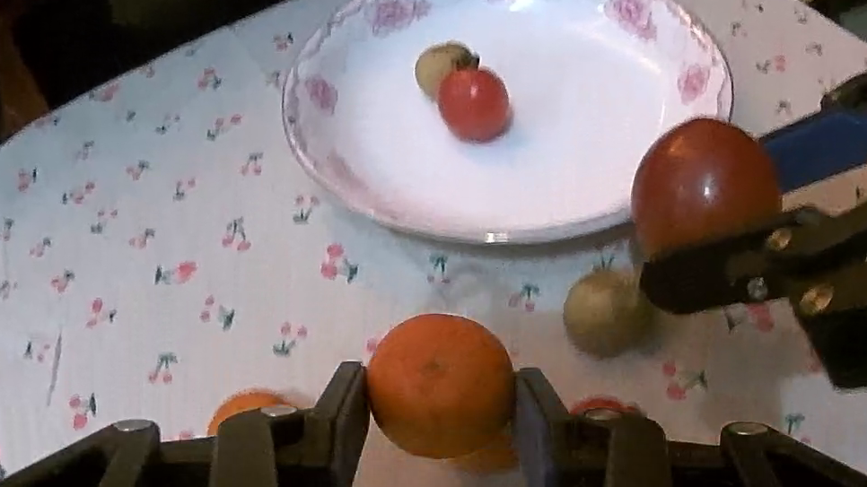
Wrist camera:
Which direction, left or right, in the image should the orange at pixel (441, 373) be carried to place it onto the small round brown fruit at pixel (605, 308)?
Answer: right
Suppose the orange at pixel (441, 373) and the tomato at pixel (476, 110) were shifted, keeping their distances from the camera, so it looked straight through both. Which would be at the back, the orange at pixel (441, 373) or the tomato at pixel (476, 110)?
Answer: the tomato
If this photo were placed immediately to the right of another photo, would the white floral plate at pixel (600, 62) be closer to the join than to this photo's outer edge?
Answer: no
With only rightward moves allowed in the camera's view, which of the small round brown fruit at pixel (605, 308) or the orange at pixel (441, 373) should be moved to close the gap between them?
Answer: the orange
